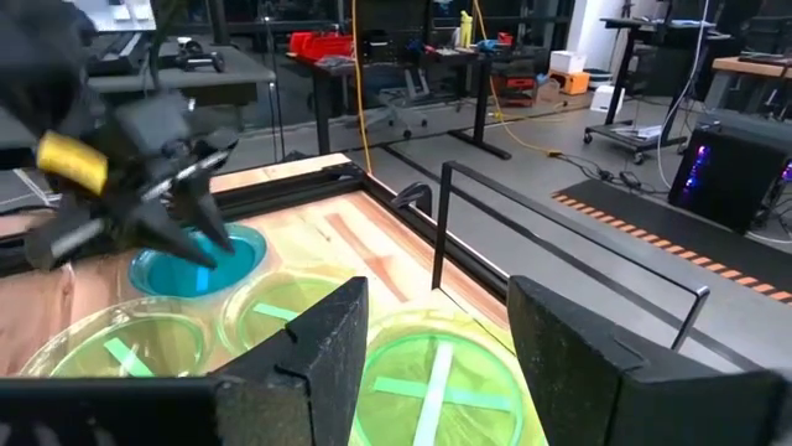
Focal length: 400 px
By my estimate, the stacked plates seen at <433, 373> are 315 mm from the camera.
